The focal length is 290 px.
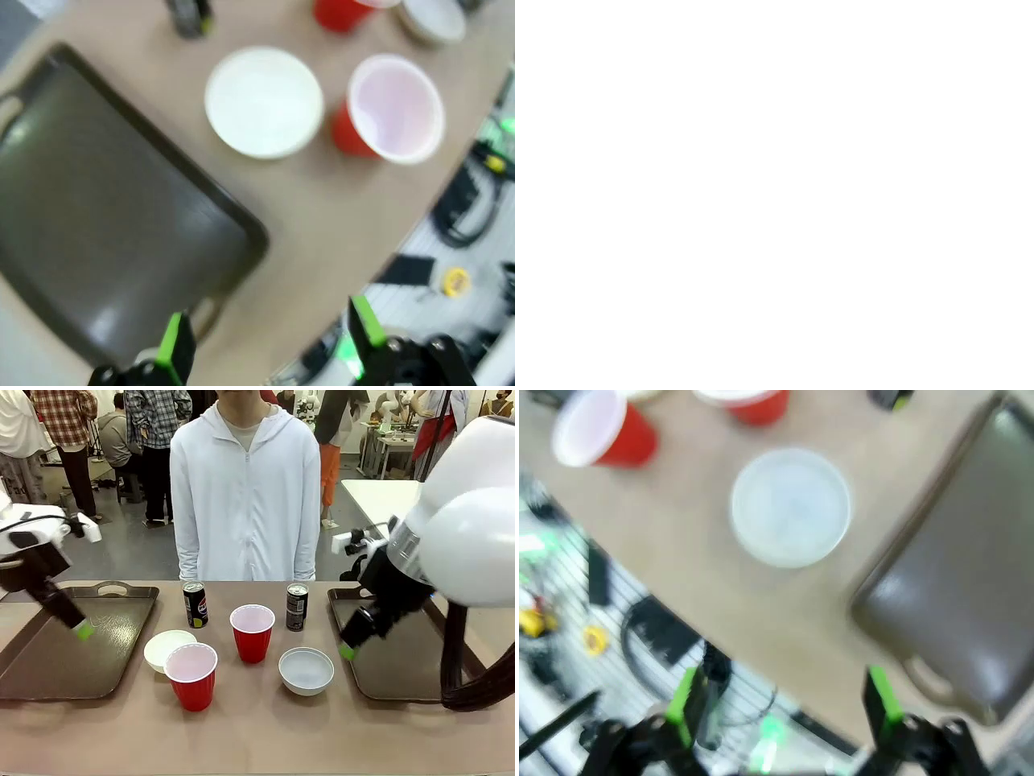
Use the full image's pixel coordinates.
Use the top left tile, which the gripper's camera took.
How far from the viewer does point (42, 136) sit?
0.296 meters

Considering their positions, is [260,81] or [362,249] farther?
[362,249]

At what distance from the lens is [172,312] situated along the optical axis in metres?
0.314

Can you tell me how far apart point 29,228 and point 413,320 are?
2.229ft

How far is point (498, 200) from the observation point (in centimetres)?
51.6

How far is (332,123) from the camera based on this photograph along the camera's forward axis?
0.325 metres

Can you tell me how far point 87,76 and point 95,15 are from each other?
0.335 feet

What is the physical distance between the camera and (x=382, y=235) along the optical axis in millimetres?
339

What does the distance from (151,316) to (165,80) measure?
281 millimetres

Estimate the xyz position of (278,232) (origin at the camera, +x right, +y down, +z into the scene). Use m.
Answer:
(0.023, 0.040, 0.327)

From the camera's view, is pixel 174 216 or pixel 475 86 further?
pixel 475 86

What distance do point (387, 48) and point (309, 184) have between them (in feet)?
0.742

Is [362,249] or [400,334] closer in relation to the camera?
[362,249]

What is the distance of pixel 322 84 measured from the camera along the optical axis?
0.330 metres

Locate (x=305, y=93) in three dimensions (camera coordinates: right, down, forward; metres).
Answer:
(0.049, -0.106, 0.280)

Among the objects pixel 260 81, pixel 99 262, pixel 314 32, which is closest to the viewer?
pixel 260 81

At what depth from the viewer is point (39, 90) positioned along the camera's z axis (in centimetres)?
29.6

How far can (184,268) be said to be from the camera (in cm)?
31.6

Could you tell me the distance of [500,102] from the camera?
0.507 metres

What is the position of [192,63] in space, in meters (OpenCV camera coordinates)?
(-0.077, -0.160, 0.317)

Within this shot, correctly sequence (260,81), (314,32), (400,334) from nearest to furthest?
(260,81) < (314,32) < (400,334)

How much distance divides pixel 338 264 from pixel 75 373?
15.61 inches

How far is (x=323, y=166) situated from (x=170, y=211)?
0.590ft
